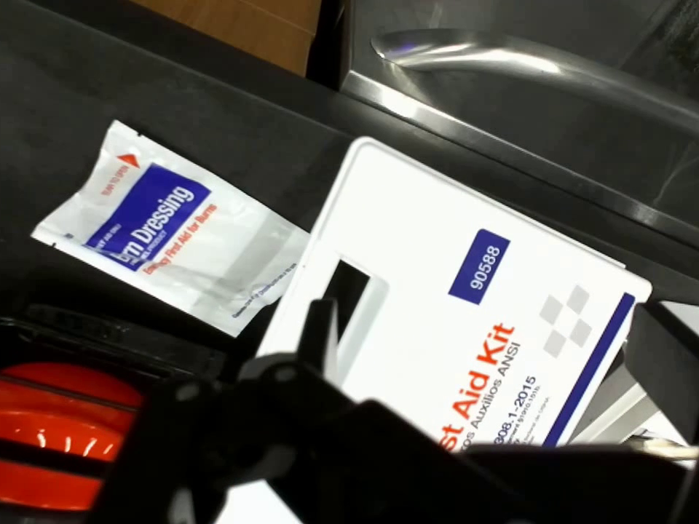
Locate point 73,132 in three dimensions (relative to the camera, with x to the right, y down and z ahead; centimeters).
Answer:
(-13.8, -6.5, 27.8)

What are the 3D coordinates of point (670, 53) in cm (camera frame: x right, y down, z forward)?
(69.7, -45.3, 111.3)

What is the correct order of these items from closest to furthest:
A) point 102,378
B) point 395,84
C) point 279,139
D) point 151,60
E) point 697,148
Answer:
point 151,60 < point 279,139 < point 395,84 < point 102,378 < point 697,148

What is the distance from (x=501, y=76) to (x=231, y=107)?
18.3 cm

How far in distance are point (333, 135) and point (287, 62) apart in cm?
9.5

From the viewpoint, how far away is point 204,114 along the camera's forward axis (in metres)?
0.267

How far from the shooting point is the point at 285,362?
0.382 ft

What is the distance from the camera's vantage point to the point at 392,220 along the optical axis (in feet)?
0.835

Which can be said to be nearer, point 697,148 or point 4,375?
point 4,375

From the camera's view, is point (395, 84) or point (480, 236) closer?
point (480, 236)

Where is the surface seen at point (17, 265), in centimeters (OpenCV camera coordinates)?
(-20.6, 0.2, 34.8)

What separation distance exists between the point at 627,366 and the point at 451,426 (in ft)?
0.482

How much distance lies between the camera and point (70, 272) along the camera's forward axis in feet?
1.153

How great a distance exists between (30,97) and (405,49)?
0.643ft

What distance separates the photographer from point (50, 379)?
0.320 meters

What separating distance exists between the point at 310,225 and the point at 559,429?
0.639ft

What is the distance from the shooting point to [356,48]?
1.017 feet

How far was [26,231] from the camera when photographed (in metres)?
0.327

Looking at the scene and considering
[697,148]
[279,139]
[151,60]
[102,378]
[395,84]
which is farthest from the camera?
[697,148]

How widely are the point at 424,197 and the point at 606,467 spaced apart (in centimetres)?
17.7

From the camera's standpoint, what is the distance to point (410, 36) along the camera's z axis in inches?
12.59

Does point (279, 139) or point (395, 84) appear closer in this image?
point (279, 139)

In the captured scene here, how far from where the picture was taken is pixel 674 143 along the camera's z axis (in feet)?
1.282
